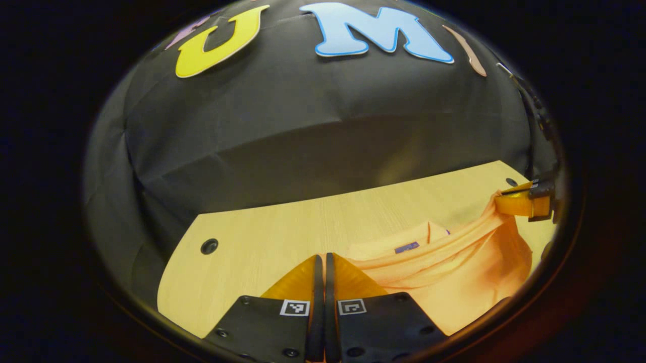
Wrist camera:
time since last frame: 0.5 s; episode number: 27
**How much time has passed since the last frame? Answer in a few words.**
0.5 s

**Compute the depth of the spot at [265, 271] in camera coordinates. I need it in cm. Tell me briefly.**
Roughly 21.6 centimetres.

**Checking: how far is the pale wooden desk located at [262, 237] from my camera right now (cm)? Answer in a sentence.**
The pale wooden desk located at [262, 237] sits about 29.3 centimetres away.

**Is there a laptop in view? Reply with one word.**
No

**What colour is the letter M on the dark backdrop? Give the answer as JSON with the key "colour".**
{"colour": "light blue"}

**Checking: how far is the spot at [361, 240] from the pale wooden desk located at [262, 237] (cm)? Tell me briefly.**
Looks like 18.9 centimetres.

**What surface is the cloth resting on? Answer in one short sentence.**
It is resting on a light wooden tabletop.

